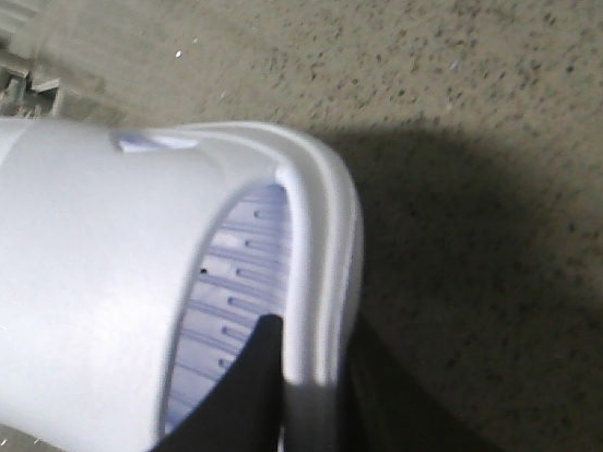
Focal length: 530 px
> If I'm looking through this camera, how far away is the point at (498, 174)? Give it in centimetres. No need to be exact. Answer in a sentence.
In camera coordinates, the point at (498, 174) has a depth of 17 cm.
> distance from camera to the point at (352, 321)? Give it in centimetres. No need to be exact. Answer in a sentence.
The camera is separated from the point at (352, 321) by 10 cm.
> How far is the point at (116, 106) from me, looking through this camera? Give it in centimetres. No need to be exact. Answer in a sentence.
The camera is separated from the point at (116, 106) by 51 cm.
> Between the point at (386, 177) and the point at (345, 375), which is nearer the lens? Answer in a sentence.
Of the point at (386, 177) and the point at (345, 375), the one nearer the lens is the point at (345, 375).
